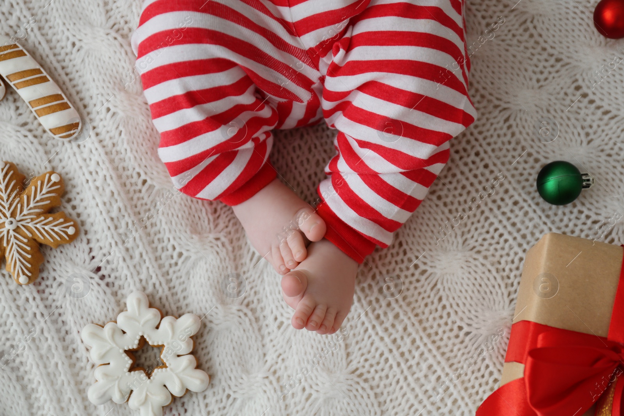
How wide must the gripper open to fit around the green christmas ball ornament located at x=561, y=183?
3.8 cm
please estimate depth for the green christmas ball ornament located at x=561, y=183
52.0 cm
